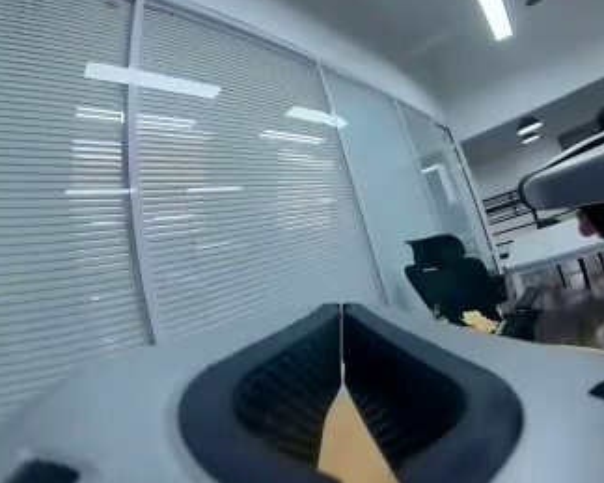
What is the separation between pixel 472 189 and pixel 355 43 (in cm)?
254.8

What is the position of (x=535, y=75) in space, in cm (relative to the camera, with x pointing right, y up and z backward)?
(309.8, 204.7, -250.9)

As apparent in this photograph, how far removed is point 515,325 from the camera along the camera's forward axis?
1312mm

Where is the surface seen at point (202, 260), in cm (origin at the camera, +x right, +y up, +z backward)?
(-30.6, -6.4, -87.5)

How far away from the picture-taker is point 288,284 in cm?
107.5

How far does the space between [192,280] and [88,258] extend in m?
0.29

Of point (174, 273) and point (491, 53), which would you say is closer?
point (174, 273)

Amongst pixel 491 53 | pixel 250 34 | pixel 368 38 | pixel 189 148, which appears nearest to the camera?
pixel 189 148

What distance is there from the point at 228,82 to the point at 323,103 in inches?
23.77

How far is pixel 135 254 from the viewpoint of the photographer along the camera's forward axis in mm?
743

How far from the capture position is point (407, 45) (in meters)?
2.65

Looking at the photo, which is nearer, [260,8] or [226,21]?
[226,21]

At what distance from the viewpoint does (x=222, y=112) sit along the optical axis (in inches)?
38.98

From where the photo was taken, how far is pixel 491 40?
2.55 metres

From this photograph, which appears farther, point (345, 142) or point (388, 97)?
point (388, 97)

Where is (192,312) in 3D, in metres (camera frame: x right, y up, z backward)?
(-0.317, -0.213, -0.829)

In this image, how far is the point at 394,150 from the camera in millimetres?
1907

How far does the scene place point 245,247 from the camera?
3.229 ft

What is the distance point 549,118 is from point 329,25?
4374 millimetres

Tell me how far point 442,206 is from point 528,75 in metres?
2.50

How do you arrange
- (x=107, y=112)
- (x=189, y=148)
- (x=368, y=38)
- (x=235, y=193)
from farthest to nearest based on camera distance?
(x=368, y=38) → (x=235, y=193) → (x=189, y=148) → (x=107, y=112)

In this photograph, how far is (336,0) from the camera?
69.86 inches

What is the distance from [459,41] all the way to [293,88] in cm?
297.9
